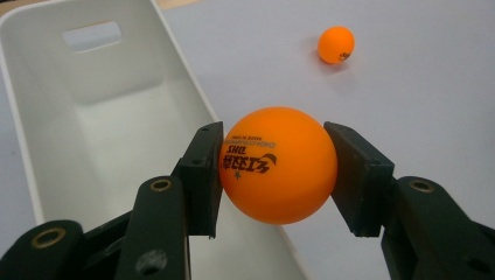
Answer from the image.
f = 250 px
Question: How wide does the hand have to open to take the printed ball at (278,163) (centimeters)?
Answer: 4.1 centimeters

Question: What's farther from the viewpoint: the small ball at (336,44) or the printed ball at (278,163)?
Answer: the small ball

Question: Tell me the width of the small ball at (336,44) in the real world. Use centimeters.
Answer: 3.9 centimeters

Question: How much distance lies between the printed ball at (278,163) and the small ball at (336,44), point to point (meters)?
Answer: 0.242 meters

